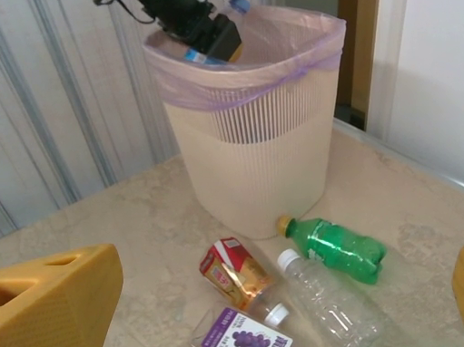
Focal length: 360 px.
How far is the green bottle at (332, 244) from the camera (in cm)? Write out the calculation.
Physical size: about 16.3 cm
Opposite edges: (278, 220), (382, 267)
Size in pixels = sqrt((382 - 278)^2 + (267 - 220)^2) = 114 px
Distance from the camera = focal length * physical size / size in pixels = 360 * 16.3 / 114 = 51.5 cm
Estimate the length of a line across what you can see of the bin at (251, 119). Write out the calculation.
Physical size: about 34.6 cm
Opposite edges: (240, 19), (290, 215)
Size in pixels = sqrt((290 - 240)^2 + (215 - 19)^2) = 202 px
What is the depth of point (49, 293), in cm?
6.8
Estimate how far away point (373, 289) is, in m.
0.49
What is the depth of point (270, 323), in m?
0.43
